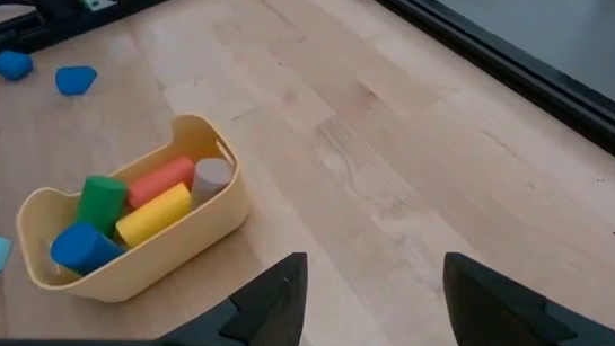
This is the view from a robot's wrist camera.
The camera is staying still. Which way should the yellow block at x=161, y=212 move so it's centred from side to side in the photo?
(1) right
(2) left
1
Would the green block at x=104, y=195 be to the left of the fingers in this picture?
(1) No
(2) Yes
2
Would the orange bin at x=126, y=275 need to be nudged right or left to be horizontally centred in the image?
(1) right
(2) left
1
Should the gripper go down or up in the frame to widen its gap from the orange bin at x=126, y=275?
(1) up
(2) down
1
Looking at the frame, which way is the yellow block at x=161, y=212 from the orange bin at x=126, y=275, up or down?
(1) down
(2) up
2
